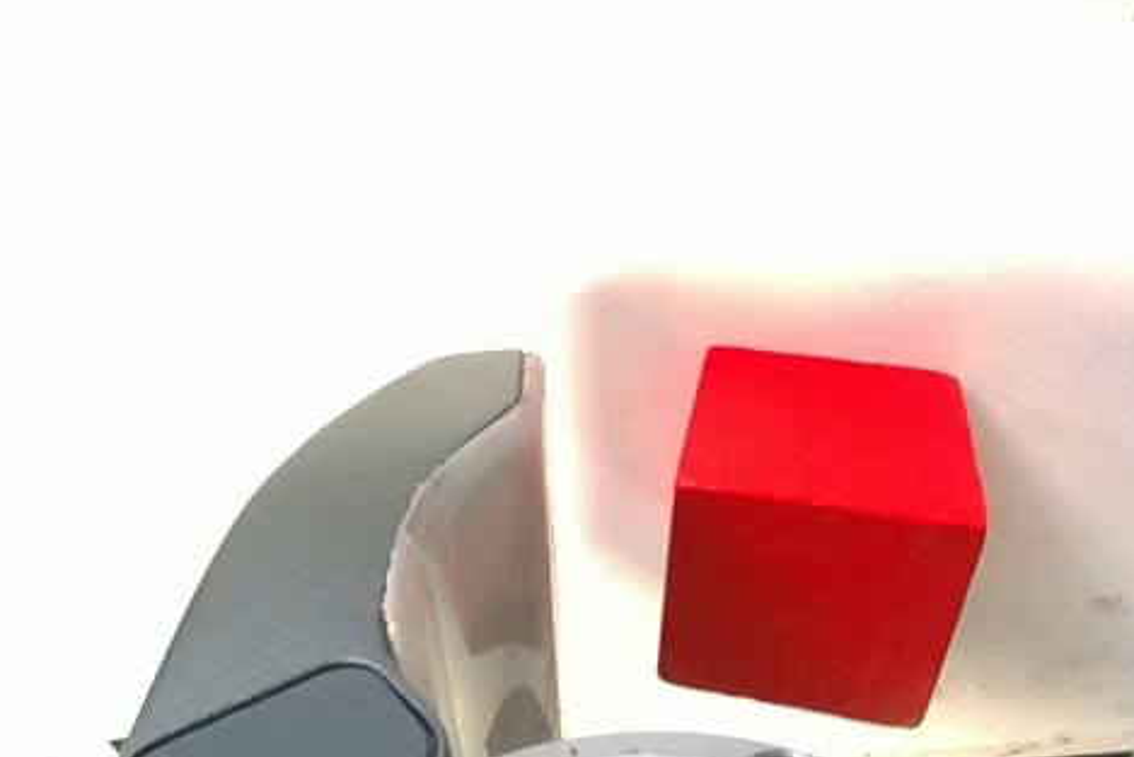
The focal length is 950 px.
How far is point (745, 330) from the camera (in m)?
0.15
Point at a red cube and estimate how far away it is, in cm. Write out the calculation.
Position in the image: (828, 521)
Edges: (672, 513), (979, 557)
Apparent span = sqrt((979 - 672)**2 + (557 - 513)**2) = 310 px
Real span ~ 3.8 cm
Depth = focal length * real span / apparent span = 950 * 3.8 / 310 = 11.6 cm
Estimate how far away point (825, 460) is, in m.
0.13
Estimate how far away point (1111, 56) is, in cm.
12.0
